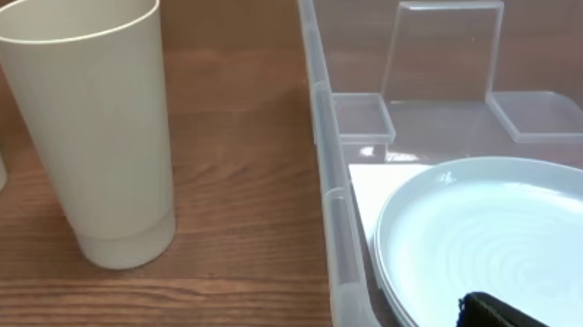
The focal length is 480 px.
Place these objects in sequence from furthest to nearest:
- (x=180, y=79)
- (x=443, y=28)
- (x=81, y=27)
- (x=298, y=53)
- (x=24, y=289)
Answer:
(x=298, y=53) > (x=180, y=79) > (x=443, y=28) > (x=24, y=289) > (x=81, y=27)

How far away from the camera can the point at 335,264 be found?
16.0cm

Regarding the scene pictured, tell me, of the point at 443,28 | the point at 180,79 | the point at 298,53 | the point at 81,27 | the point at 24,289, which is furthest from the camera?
the point at 298,53

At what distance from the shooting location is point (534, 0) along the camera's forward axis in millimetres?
437

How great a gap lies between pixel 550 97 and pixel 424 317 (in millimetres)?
318

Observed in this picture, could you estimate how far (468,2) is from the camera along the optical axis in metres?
0.434

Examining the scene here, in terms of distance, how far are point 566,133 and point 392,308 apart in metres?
0.269

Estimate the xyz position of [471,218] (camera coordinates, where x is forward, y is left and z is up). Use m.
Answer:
(0.329, -0.115, -0.035)

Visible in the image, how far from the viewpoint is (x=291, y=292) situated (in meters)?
0.298

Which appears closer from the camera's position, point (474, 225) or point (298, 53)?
point (474, 225)

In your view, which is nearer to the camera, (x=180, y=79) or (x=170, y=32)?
(x=180, y=79)

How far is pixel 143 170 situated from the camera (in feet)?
0.870

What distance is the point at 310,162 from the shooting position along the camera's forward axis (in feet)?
1.327

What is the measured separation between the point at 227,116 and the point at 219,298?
0.217 meters

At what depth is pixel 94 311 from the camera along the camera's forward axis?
0.280 metres

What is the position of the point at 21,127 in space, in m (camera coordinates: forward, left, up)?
(0.445, 0.272, 0.036)

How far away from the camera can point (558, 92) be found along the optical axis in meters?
0.490

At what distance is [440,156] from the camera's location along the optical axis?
41.2 centimetres

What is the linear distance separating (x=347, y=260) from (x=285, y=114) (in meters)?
0.320

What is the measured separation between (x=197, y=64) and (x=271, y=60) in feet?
0.288

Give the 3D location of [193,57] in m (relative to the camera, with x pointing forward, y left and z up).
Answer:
(0.574, 0.122, 0.132)

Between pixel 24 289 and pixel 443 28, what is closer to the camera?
pixel 24 289

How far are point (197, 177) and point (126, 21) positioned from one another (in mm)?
157
